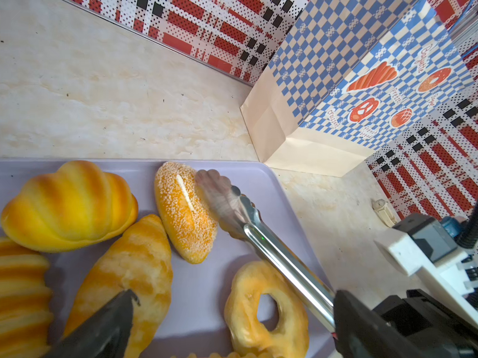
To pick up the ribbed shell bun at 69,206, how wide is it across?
around 6cm
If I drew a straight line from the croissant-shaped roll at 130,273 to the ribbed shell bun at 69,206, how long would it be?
around 6cm
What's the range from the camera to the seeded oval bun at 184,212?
around 20cm
